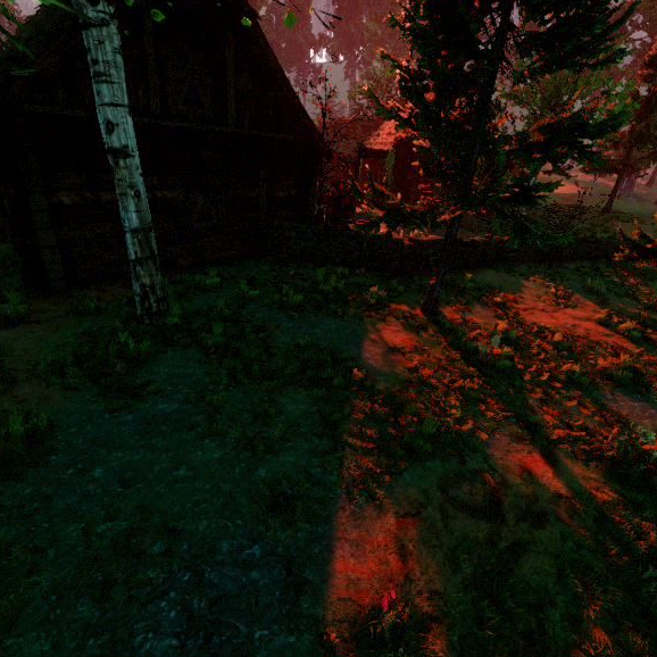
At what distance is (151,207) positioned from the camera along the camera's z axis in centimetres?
925

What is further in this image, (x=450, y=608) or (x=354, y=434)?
(x=354, y=434)

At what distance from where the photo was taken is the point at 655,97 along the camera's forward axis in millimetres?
24133

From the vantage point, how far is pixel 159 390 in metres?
5.46

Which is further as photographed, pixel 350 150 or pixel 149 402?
pixel 350 150

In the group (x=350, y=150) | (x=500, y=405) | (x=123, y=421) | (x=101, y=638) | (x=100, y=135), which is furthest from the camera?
(x=350, y=150)

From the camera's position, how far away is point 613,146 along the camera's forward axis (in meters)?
27.8

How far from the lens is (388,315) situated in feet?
28.5

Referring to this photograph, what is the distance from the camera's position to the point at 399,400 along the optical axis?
5.91 meters

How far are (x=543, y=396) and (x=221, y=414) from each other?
563cm

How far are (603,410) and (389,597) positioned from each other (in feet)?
17.7

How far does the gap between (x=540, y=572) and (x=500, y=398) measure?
2917 mm

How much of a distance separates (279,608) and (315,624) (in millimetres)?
340

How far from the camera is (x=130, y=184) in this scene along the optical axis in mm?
5968

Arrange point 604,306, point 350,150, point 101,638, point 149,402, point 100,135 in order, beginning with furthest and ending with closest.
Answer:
point 350,150
point 604,306
point 100,135
point 149,402
point 101,638

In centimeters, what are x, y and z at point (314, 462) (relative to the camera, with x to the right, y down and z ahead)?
(-18, 170, 466)

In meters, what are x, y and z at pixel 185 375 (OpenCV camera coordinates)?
(-2.29, 0.76, 5.89)

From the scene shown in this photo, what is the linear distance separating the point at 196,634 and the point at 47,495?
2175 millimetres

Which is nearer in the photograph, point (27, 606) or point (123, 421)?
point (27, 606)

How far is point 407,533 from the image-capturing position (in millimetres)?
4016

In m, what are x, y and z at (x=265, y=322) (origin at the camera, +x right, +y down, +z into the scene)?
(-1.34, -0.13, 7.73)

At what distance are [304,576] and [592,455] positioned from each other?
4.69 metres

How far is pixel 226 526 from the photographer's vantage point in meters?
3.73
